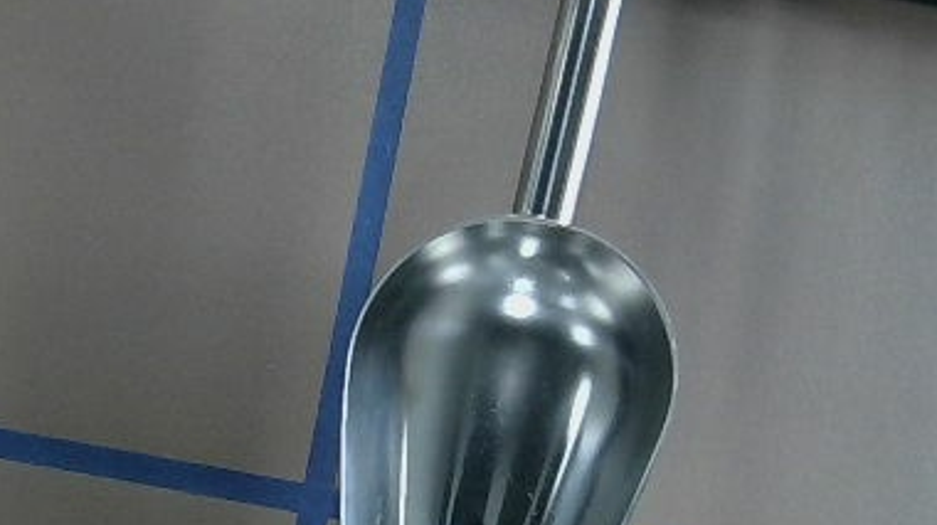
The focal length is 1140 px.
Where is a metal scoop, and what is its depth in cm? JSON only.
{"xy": [511, 348], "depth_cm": 34.8}
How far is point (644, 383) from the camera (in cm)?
33.8
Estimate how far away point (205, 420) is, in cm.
37.7
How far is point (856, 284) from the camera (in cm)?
37.6
